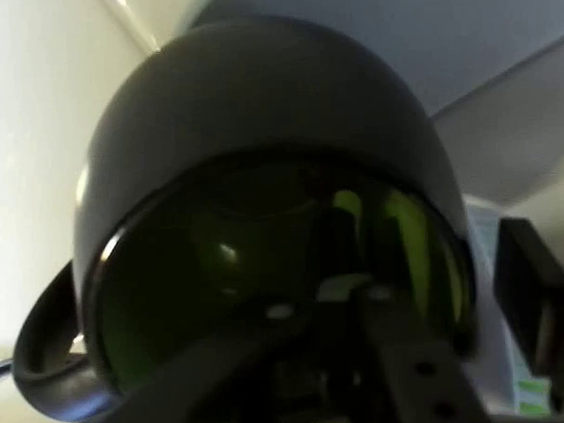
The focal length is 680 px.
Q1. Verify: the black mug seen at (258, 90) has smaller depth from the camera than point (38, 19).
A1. yep

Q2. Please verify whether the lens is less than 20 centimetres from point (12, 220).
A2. nope

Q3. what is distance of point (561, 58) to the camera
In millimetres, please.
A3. 242 millimetres

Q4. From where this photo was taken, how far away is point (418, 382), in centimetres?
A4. 9.4 centimetres

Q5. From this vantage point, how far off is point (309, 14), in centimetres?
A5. 22.7 centimetres

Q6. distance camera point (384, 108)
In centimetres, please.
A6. 15.7 centimetres

